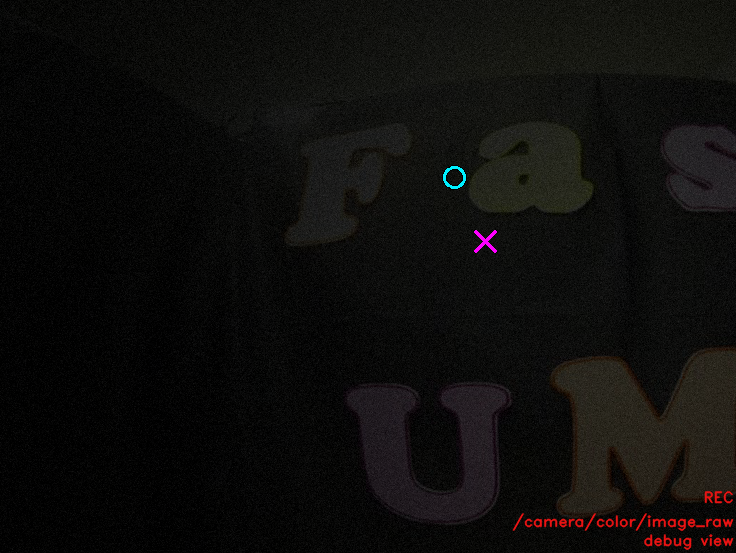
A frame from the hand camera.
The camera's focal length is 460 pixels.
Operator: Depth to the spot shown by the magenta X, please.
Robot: It's roughly 71.3 centimetres from the lens.
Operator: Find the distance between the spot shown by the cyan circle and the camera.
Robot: It's 77.2 centimetres away.
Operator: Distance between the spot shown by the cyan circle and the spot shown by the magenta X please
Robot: Best guess: 15.2 centimetres.
